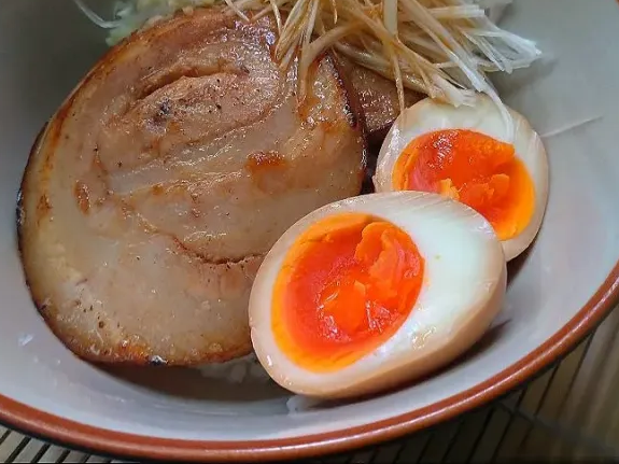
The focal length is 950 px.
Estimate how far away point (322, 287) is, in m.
0.195
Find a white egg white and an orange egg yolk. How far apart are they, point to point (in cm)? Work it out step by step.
White egg white: at (432, 314), depth ≈ 18.2 cm
Orange egg yolk: at (345, 290), depth ≈ 19.2 cm
Offset across the image ≈ 1.6 cm
Depth offset = 19.2 - 18.2 = 1.0 cm
Distance = sqrt(offset across the image^2 + depth offset^2) = sqrt(1.6^2 + 1.0^2) = 1.9 cm
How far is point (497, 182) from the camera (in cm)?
21.2
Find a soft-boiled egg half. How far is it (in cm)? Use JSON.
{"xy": [374, 293], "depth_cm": 18.9}
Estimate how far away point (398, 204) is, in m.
0.197
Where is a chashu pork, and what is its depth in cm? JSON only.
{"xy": [177, 188], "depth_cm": 21.4}
